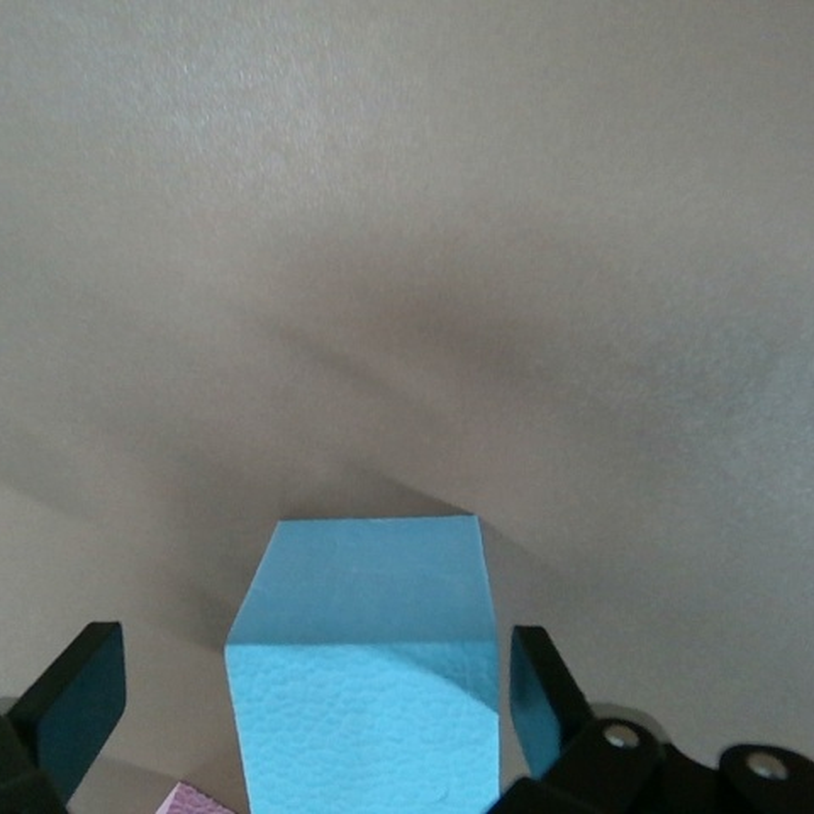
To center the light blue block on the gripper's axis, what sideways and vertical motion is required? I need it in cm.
The offset is 1.1 centimeters right and 1.2 centimeters up.
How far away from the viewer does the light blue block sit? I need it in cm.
About 14.0 centimeters.
